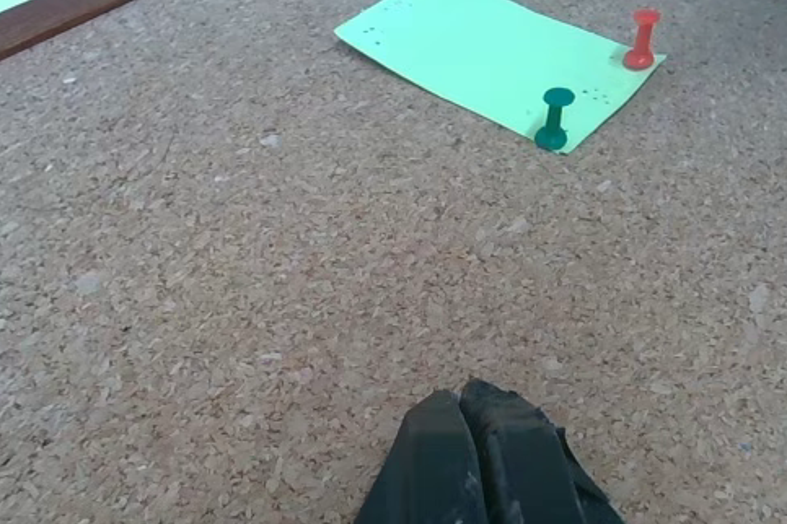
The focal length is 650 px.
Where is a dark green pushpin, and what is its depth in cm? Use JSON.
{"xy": [551, 139], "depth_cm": 15.3}
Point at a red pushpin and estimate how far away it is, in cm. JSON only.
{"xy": [637, 57], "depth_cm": 17.3}
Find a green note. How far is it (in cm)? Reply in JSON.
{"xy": [450, 34], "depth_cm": 18.0}
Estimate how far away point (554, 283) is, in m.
0.126
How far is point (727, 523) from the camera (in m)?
0.098
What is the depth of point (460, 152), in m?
0.150
